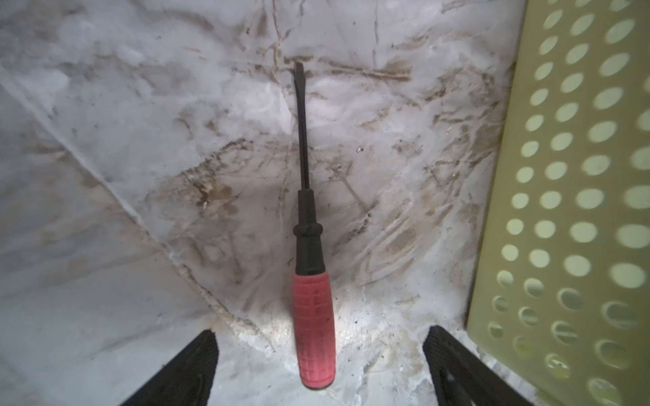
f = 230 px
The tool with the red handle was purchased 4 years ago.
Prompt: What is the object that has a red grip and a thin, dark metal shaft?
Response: A screwdriver.

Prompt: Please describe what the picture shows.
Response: The picture shows a screwdriver with a red and black handle lying on a marbled surface beside a yellow-green perforated object, with two dark gripper fingers at the bottom edge.

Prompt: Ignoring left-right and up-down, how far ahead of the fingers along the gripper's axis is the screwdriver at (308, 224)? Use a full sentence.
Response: The forward offset of the screwdriver at (308, 224) from the gripper's fingertips along the gripper's pointing direction is 40 mm.

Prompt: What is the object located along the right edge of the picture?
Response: It is a yellow-green object with rows of oval holes, resembling a perforated plastic basket.

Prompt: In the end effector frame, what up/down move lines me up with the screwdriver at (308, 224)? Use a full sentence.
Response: From the hand camera's perspective, the screwdriver at (308, 224) is offset from the gripper centerline by 27 mm up.

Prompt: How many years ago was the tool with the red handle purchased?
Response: The tool with the red handle was purchased 4 years ago.

